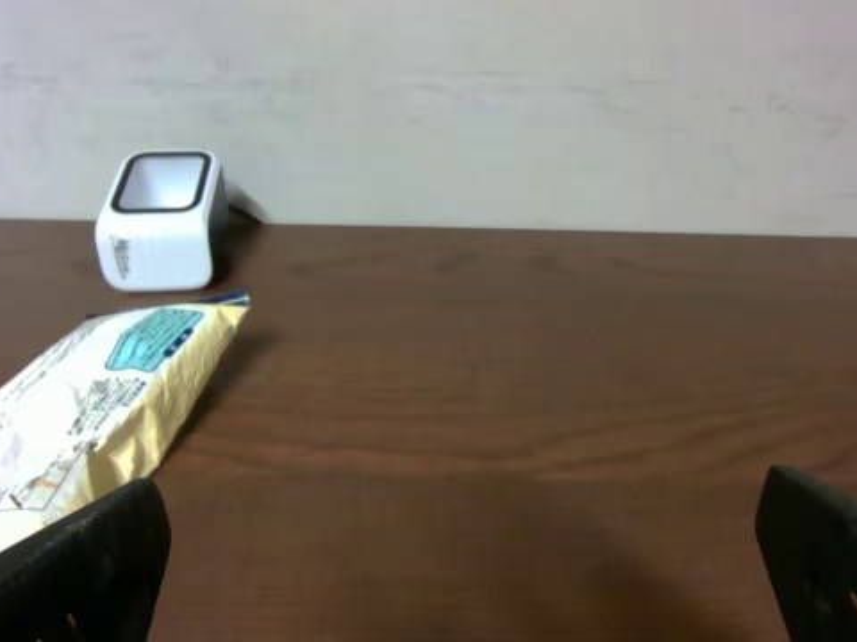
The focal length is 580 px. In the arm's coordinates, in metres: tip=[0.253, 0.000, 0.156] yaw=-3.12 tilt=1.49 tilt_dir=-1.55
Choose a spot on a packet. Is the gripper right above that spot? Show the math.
Packet: at (70, 434)
Spot straight below the gripper: below the picture
Offset right in the picture ~ -0.192 m
Offset up in the picture ~ 0.156 m
Picture right, in the arm's axes = (cos(yaw), sin(yaw)) = (cos(-3.12), sin(-3.12)) = (-1.000, -0.022)
Picture up, in the arm's axes = (-sin(yaw), cos(yaw)) = (0.022, -1.000)
Move = offset right * picture right + offset up * picture up = -0.192 * (-1.000, -0.022) + 0.156 * (0.022, -1.000) = (0.195, -0.152) m
Target = tip + move = (0.253, 0.000) + (0.195, -0.152) = (0.448, -0.152) m
Length of the move = sqrt(0.195**2 + (-0.152)**2) = 0.247 m
Lined up (within 0.02 m)? 0.247 >= 0.02, so no
